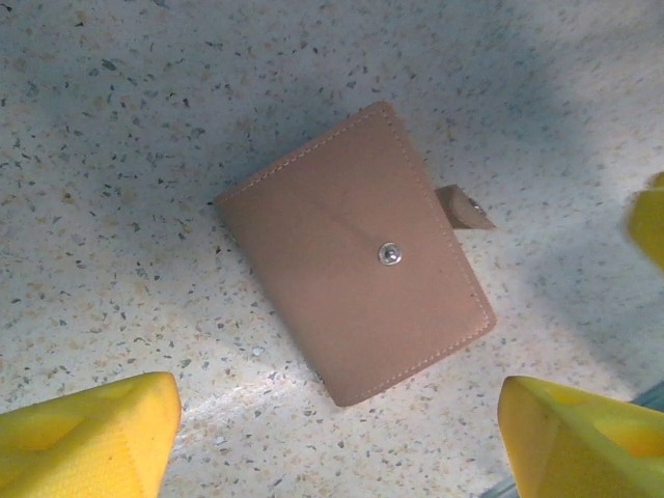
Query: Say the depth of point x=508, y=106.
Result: Around 21.0 centimeters.
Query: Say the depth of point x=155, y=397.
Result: Around 8.3 centimeters.
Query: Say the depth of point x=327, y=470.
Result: Around 19.2 centimeters.
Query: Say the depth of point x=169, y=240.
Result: Around 16.2 centimeters.
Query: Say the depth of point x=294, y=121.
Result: Around 17.4 centimeters.
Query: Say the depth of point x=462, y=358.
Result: Around 21.3 centimeters.
